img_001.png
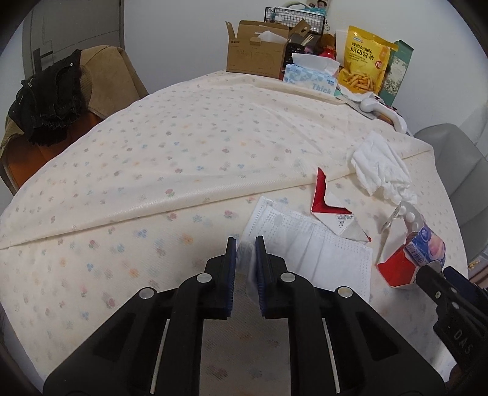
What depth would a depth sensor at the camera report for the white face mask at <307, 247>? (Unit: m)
0.135 metres
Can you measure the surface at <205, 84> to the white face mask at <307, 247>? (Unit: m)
0.385 metres
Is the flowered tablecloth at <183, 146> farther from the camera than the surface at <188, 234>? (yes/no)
yes
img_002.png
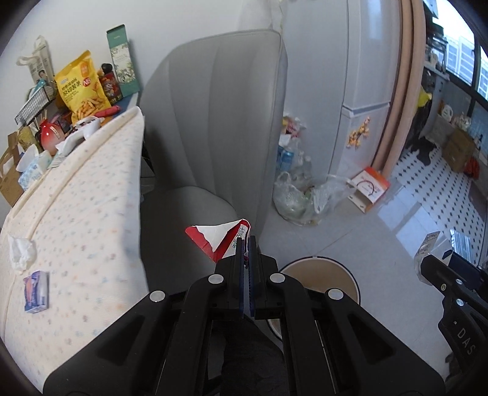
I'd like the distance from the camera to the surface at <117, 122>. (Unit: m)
0.349 metres
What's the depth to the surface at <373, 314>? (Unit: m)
0.588 metres
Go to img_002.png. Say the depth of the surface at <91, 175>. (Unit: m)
0.251 metres
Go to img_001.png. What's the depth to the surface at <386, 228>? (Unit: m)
0.157 metres
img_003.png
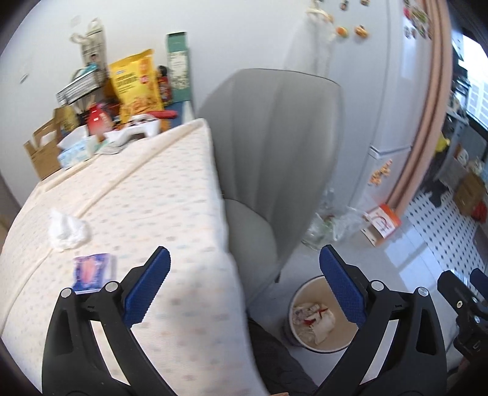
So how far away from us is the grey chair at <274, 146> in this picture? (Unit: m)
0.503 metres
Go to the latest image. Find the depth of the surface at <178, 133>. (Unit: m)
0.439 metres
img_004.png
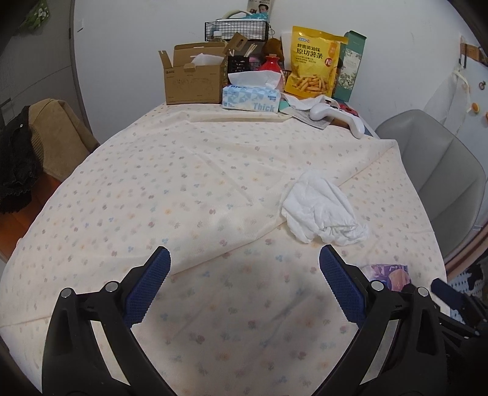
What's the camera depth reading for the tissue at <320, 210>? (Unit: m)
0.182 metres
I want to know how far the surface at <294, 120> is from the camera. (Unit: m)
0.414 metres
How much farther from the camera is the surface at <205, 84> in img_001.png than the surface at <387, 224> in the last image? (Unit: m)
0.143 metres
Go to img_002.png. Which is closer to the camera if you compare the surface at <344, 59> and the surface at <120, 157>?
the surface at <120, 157>
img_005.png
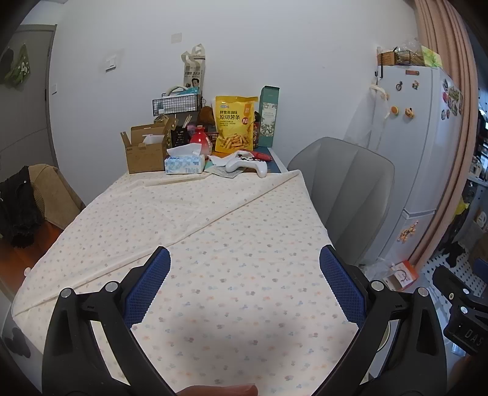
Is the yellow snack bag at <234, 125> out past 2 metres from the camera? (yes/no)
no
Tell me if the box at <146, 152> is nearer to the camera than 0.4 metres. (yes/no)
no
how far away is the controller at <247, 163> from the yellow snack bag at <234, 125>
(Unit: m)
0.282 metres
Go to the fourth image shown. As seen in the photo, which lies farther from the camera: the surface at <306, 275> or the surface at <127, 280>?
the surface at <306, 275>
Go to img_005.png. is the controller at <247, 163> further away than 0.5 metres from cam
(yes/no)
yes
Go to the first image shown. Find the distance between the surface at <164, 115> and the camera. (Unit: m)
0.257 metres
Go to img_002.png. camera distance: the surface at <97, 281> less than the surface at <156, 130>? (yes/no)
yes
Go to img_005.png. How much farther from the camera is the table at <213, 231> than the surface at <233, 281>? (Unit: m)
0.113 metres
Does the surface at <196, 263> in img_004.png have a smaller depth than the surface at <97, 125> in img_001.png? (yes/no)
yes
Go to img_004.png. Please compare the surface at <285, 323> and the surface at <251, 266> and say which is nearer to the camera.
the surface at <285, 323>
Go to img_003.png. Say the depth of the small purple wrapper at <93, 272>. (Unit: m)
0.161 metres
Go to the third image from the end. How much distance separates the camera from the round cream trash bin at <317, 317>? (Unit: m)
0.558 metres
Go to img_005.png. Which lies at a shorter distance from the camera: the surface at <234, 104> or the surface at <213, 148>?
the surface at <234, 104>
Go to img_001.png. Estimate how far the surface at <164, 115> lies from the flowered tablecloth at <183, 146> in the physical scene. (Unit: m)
0.101 metres
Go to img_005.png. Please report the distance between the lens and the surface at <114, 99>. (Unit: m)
0.900 metres
